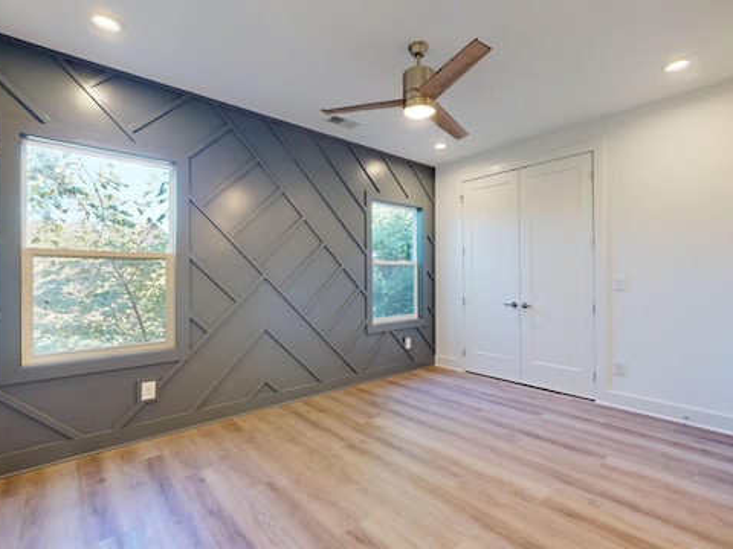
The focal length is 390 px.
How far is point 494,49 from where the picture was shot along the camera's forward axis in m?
2.46

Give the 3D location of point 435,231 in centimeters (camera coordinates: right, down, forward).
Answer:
(93, -58, 516)

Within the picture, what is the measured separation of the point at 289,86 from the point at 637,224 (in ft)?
10.4

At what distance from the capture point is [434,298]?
5.18m

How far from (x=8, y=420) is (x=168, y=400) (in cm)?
89

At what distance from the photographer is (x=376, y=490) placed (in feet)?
7.25

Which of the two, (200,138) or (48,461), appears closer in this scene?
(48,461)

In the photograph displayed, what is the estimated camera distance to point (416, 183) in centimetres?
498

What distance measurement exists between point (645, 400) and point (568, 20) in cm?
303

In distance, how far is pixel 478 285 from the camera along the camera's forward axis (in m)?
4.66

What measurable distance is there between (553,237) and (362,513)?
10.4 feet

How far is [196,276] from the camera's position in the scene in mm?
3183

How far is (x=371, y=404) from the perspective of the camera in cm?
364

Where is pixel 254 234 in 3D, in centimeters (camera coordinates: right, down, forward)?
(-99, -36, 352)

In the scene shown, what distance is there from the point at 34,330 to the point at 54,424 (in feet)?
2.05

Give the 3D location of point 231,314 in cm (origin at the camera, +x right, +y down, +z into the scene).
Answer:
(-114, 34, 337)

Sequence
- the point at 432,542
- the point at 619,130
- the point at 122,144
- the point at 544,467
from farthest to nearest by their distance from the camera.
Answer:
the point at 619,130 → the point at 122,144 → the point at 544,467 → the point at 432,542

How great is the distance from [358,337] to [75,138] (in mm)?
2955

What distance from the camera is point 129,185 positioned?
2979mm

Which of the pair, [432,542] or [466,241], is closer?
[432,542]

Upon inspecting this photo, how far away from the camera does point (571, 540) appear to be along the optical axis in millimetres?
1747

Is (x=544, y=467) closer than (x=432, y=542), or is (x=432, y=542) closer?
(x=432, y=542)

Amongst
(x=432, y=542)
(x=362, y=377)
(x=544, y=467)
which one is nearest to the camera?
(x=432, y=542)
